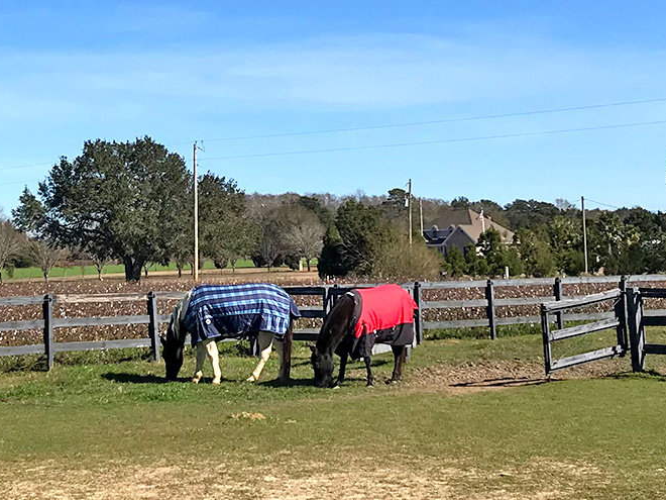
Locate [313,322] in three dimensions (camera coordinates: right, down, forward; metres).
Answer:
(-0.35, 1.22, 21.11)

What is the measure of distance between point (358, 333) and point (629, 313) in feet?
10.6

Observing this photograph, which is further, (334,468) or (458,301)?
(458,301)

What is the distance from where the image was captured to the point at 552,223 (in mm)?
63150

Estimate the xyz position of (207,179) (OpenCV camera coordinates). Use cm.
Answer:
(-722, -404, 7132)

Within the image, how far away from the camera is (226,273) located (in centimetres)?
7803

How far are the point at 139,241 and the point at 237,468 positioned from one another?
57.6m

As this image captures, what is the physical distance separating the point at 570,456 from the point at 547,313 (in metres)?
5.12

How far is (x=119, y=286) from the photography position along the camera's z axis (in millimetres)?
35295

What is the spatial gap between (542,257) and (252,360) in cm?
3888

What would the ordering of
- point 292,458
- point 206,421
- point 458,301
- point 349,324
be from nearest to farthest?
point 292,458, point 206,421, point 349,324, point 458,301

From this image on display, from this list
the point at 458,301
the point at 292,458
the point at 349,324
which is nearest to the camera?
the point at 292,458

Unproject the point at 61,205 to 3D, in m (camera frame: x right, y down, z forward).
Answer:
(-14.49, -2.37, 65.72)

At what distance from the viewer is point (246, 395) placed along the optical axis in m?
11.9

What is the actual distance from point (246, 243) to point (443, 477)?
203 feet

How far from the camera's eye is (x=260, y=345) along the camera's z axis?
515 inches

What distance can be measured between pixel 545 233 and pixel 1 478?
55.2 m

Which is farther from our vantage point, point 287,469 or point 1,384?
point 1,384

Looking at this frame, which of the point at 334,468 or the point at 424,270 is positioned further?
the point at 424,270

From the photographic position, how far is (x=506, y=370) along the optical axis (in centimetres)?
1438

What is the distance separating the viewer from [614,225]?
62065 millimetres

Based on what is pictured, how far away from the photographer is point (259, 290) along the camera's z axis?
1298 centimetres

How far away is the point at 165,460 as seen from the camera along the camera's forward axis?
797 cm
